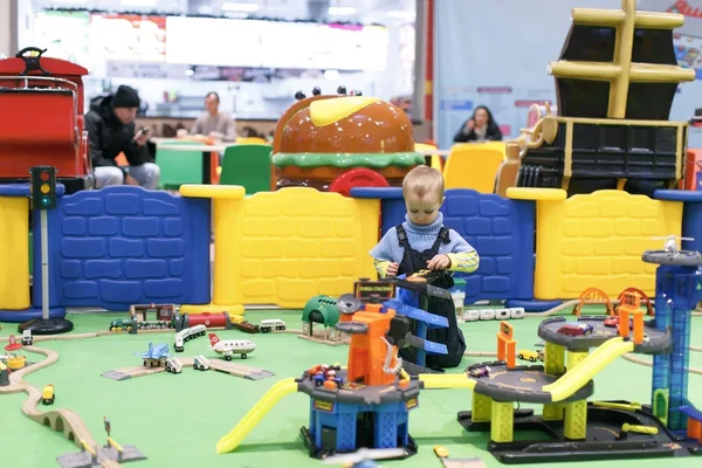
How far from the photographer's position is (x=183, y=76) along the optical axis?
512 inches

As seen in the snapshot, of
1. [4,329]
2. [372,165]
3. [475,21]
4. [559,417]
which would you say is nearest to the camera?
[559,417]

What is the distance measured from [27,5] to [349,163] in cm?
800

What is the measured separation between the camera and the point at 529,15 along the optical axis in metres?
12.1

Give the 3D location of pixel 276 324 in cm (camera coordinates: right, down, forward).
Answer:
(-39, 48, 488)

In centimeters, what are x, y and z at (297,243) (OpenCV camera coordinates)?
(-31, 6, 536)

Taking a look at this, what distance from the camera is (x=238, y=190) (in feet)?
17.1

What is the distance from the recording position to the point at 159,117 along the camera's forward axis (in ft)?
42.0

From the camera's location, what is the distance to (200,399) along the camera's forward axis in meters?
3.55

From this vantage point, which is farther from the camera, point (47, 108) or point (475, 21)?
point (475, 21)

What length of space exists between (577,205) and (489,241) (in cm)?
58

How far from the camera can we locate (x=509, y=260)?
560 centimetres

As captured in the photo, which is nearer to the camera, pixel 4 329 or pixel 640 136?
pixel 4 329

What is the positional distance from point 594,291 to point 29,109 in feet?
11.5

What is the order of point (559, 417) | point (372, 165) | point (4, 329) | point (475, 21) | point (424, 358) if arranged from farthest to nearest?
point (475, 21), point (372, 165), point (4, 329), point (424, 358), point (559, 417)

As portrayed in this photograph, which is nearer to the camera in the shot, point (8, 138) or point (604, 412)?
point (604, 412)

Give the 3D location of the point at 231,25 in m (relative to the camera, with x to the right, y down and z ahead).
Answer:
(-1.68, -2.92, 12.97)

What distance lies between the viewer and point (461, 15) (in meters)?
12.2

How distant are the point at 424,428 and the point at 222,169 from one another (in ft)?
18.6

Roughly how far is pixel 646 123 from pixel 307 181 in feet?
7.29

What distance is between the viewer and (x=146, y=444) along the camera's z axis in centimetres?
301

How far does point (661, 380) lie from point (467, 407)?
29.2 inches

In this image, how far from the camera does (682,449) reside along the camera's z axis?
9.61 ft
